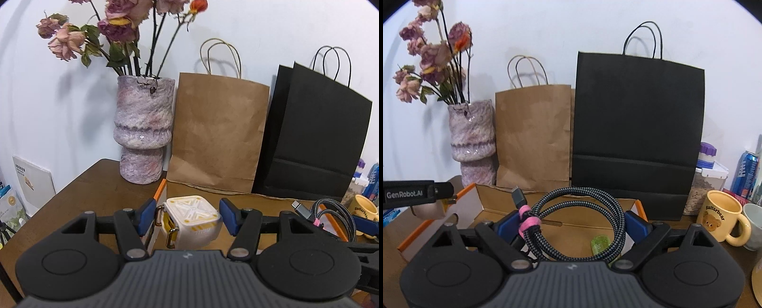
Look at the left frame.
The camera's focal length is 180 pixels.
Query: In terms of distance from the camera, does the open cardboard box located at (159, 190) exceed the pink vase located at (143, 132)? (yes/no)
Result: No
Query: Give the depth of the spot at (71, 107) relative to the camera. Report lengths in meters. Number only.
Result: 0.479
Query: Measure the straight-line distance from the open cardboard box located at (159, 190) to the pink vase located at (143, 132). Report lengths in meters. Number only.
Result: 0.132
Query: What's the z-distance of the spot at (317, 159) from the camera (meters)? Number only.
Result: 0.309
Query: Which is the more distant of the spot at (159, 151) and the spot at (123, 115)?
Result: spot at (159, 151)
